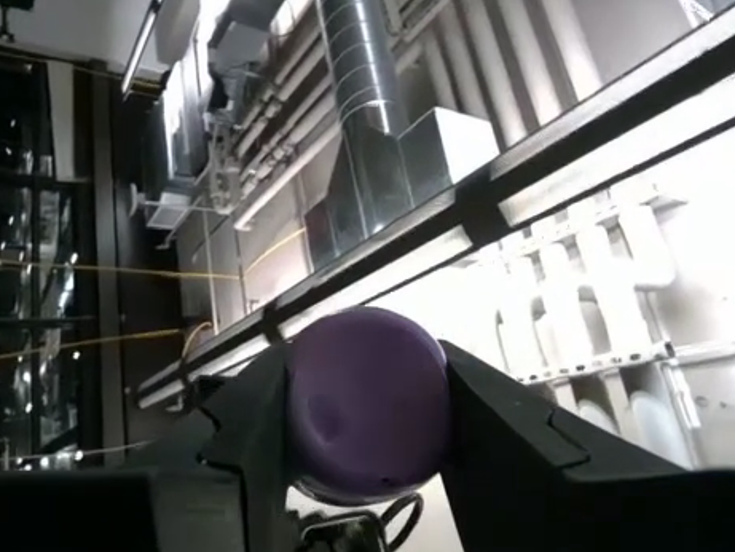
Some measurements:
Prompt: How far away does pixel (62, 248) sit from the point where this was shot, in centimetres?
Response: approximately 451.7 cm

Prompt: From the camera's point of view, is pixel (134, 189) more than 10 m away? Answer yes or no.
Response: no

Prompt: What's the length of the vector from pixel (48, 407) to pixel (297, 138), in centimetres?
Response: approximately 302.3 cm

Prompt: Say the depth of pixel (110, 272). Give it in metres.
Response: approximately 4.733 m

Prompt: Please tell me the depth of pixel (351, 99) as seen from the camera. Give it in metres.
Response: approximately 2.280 m

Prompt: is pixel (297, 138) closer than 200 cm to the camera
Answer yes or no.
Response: no

